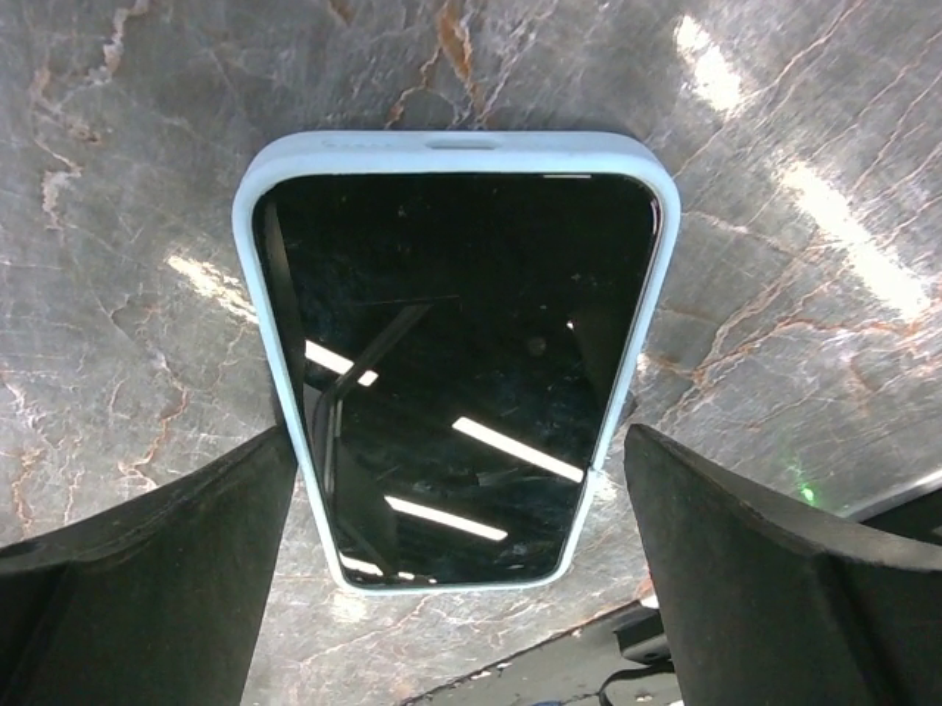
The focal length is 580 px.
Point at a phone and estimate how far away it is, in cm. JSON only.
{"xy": [457, 286], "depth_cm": 10.6}
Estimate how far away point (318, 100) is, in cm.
9.3
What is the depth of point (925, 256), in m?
0.120
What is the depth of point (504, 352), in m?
0.117
